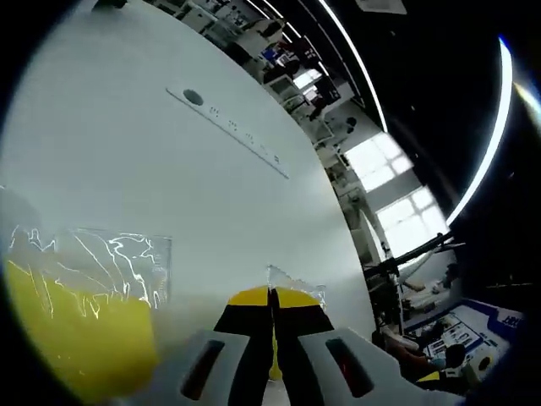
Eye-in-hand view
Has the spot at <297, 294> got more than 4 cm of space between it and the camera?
Yep.
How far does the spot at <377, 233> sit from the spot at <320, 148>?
264.5 cm.
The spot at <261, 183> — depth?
28.5 cm.
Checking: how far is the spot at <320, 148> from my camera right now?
345.9 cm.
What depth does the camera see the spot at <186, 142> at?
18.4 cm.
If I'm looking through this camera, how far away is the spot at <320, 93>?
294.8 cm.
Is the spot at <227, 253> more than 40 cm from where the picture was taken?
Nope.
